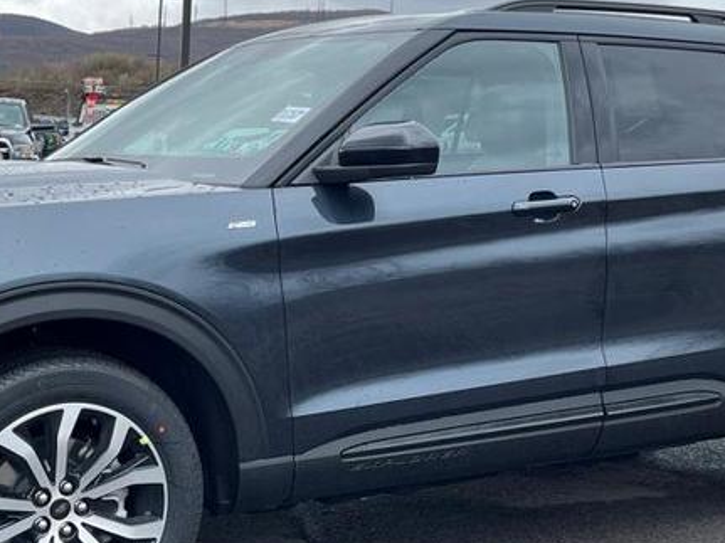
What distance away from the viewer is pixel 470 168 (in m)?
4.21

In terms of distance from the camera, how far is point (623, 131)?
4590 millimetres

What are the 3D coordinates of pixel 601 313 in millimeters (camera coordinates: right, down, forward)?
(761, 134, 4374)

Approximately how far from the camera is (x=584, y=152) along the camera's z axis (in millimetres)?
4462

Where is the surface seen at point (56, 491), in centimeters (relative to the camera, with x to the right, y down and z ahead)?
(-79, 57, 351)

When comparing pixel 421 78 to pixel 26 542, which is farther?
pixel 421 78

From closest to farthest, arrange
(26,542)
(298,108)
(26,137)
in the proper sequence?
1. (26,542)
2. (298,108)
3. (26,137)

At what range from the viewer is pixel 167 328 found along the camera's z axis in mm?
3583

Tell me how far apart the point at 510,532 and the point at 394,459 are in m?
1.02

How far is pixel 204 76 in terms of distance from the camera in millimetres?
5050

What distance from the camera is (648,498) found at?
5.34 meters

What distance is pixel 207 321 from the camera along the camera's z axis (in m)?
3.64

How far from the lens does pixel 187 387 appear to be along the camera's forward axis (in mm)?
3798

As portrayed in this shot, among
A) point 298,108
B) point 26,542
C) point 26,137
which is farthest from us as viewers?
point 26,137

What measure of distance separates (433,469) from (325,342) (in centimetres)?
56

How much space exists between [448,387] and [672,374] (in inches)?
36.2

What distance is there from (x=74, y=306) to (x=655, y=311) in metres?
1.99

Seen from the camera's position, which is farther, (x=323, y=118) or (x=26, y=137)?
(x=26, y=137)

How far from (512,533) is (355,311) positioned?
135 centimetres

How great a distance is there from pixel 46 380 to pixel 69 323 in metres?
0.21

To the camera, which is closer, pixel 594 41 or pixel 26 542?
pixel 26 542

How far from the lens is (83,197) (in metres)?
3.62

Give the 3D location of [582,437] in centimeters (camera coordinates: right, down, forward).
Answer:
(70, 53, 436)
